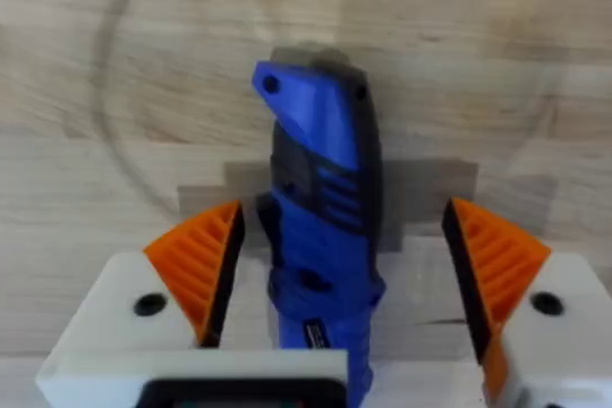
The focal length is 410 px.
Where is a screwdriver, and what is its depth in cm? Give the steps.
Location: (315, 215)
Edges: (264, 230), (380, 226)
Apparent size = √((380 − 264)² + (230 − 226)²) = 116 px
True size ≈ 5.1 cm
Distance = focal length × true size / apparent size = 410 × 5.1 / 116 = 18.0 cm
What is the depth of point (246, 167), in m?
0.199
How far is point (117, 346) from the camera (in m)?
0.126
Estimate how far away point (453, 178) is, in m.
0.208
